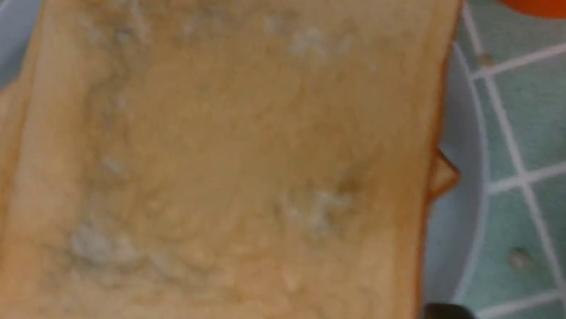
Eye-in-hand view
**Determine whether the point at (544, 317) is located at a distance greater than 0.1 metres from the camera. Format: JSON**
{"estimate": true}

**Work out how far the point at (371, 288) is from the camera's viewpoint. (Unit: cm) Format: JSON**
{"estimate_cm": 16.6}

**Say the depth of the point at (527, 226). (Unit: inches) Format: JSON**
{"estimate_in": 9.1}

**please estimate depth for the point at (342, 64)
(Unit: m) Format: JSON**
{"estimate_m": 0.186}

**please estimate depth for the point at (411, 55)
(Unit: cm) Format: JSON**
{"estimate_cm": 18.3}

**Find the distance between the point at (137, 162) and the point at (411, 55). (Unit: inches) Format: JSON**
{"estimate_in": 3.3}

